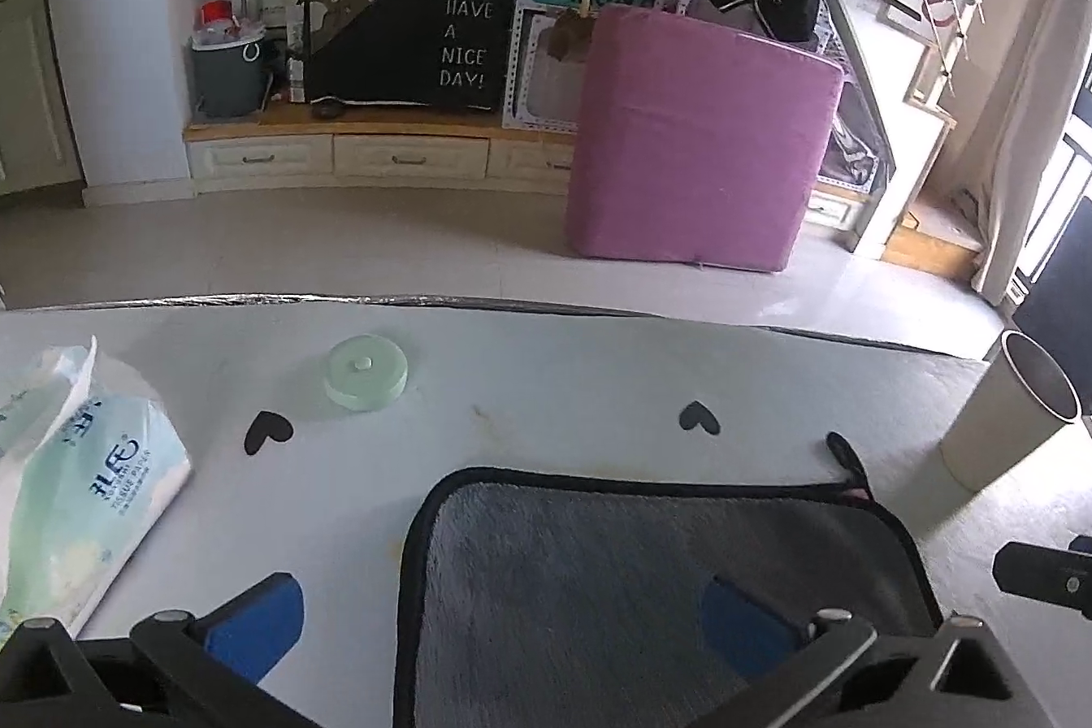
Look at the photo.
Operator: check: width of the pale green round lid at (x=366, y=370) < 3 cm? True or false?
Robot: false
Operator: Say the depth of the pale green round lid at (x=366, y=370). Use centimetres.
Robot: 34.5 cm
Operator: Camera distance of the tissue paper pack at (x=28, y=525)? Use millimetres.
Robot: 201 mm
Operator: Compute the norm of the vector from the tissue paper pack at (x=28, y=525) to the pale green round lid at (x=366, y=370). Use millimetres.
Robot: 207 mm
